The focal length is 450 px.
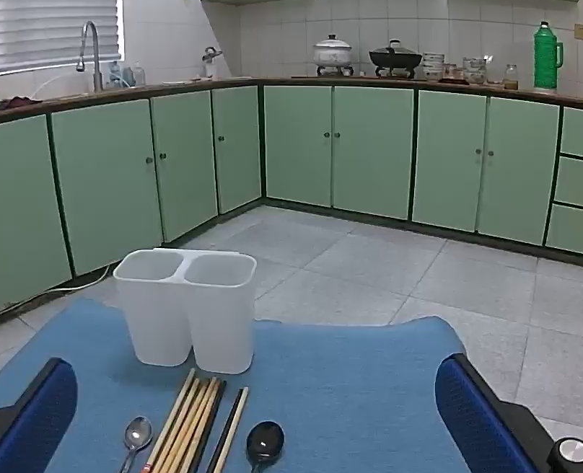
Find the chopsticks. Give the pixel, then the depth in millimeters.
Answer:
(178, 470), 349 millimeters

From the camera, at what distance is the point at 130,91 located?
1723 millimetres

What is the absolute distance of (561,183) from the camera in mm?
1806

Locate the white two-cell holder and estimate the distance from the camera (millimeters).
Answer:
[185, 311], 461 millimeters

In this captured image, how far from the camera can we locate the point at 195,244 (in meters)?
2.159

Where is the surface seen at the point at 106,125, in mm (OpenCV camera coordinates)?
(-746, -454, 1650)

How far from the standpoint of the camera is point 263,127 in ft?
8.574

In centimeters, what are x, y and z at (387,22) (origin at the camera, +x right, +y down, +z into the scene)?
(62.2, -133.8, 252.2)

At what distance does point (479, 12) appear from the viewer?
2210 mm

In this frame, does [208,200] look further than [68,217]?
Yes

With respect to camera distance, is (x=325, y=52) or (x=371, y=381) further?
(x=325, y=52)

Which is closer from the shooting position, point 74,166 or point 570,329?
point 570,329

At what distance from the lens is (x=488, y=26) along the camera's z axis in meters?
2.216

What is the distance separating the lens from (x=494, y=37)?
2.224 metres

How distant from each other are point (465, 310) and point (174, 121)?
150.3 cm

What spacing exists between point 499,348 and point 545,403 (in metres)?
0.289

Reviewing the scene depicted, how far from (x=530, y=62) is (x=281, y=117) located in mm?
1530

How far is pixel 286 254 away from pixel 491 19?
5.976 ft

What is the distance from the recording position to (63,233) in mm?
1587
